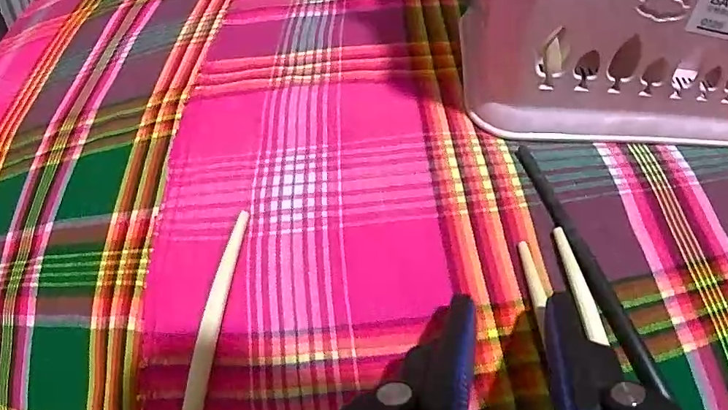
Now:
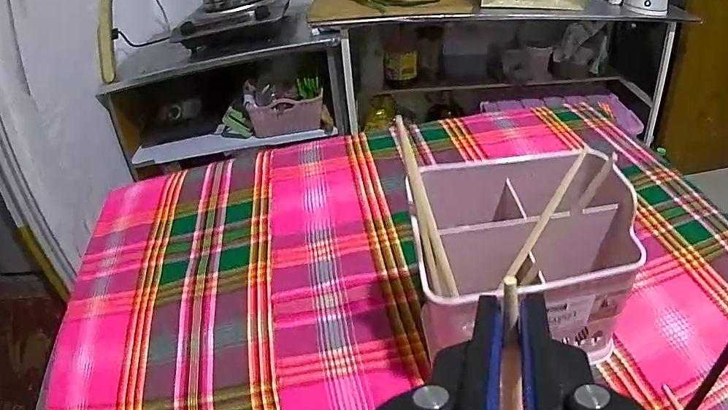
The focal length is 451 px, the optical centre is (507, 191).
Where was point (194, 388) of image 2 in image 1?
[79, 107]
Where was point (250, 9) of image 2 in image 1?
out of view
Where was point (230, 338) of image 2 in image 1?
[155, 42]
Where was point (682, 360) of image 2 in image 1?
out of view
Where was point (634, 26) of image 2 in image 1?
out of view
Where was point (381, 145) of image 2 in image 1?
out of view
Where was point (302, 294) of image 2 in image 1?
out of view
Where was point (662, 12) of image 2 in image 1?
out of view
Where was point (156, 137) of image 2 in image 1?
out of view
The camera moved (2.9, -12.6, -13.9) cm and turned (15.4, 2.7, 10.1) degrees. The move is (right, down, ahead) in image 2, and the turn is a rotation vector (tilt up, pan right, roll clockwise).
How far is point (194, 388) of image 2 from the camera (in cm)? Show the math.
Match in image 1: (79, 107)
Lens distortion: too large to triangulate
Estimated depth ≈ 27.7 cm
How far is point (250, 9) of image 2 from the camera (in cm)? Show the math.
Match in image 1: out of view, so can't triangulate
Estimated depth ≈ 96.3 cm
